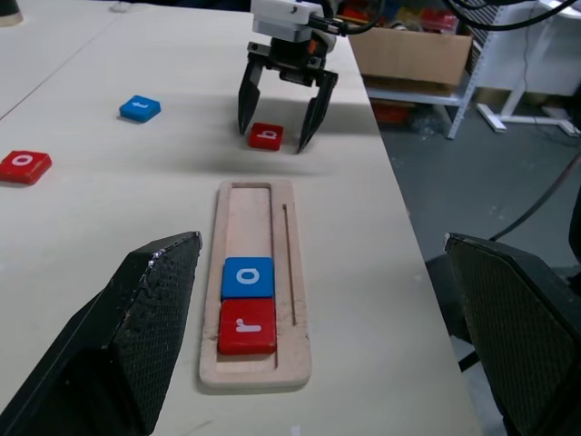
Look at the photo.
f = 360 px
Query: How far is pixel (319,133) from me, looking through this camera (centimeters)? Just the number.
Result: 37.5
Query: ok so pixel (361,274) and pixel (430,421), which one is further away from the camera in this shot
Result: pixel (361,274)
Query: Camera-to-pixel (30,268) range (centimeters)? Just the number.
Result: 22.7
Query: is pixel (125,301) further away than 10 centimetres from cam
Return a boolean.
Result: False
